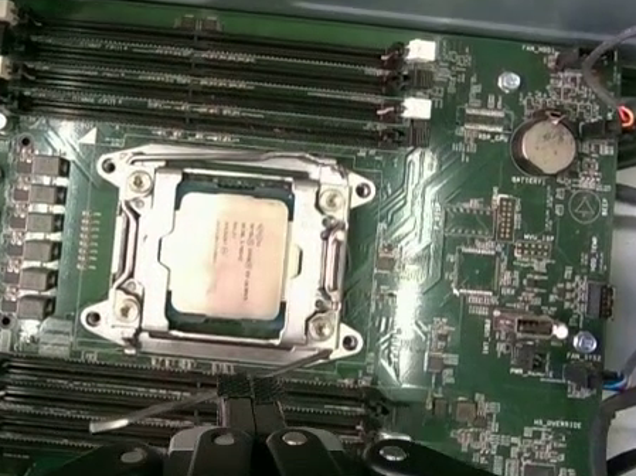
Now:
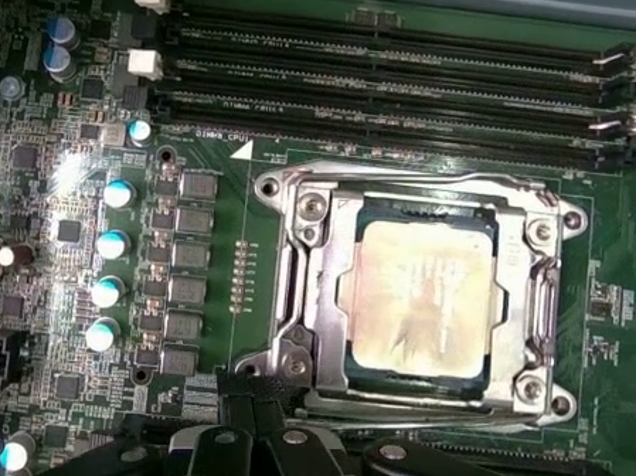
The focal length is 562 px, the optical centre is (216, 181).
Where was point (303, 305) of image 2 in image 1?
[134, 262]
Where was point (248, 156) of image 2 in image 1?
[92, 141]
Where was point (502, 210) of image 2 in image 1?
[298, 182]
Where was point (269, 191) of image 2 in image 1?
[109, 169]
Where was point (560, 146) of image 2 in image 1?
[351, 129]
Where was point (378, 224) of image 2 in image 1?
[193, 195]
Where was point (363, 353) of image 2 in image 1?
[181, 300]
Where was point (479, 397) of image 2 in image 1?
[277, 336]
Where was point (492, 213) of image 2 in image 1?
[289, 185]
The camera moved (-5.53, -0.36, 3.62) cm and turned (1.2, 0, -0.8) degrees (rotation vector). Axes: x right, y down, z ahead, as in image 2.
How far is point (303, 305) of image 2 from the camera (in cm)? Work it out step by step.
In image 1: (134, 262)
Lens distortion: small
Without the rotation = (134, 262) rotated by (-1.2, 0, 0.8) degrees = (133, 273)
Disparity in x = 133 - 303 = -170 px
Pixels from centre = 133 - 216 = -83 px
Depth = (focal length * move right - pixels from centre * move ahead) / disparity = (562 * (-5.53) - (-83) * 3.62) / (-170) = (-3107.86 - (-300.46)) / (-170) = -2807.4 / (-170) = 16.5 cm
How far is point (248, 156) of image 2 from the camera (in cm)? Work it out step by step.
In image 1: (92, 141)
Lens distortion: small
Without the rotation = (92, 141) rotated by (-1.2, 0, 0.8) degrees = (93, 151)
Disparity in x = 93 - 248 = -155 px
Pixels from centre = 93 - 216 = -123 px
Depth = (focal length * move right - pixels from centre * move ahead) / disparity = (562 * (-5.53) - (-123) * 3.62) / (-155) = (-3107.86 - (-445.26)) / (-155) = -2662.6 / (-155) = 17.2 cm
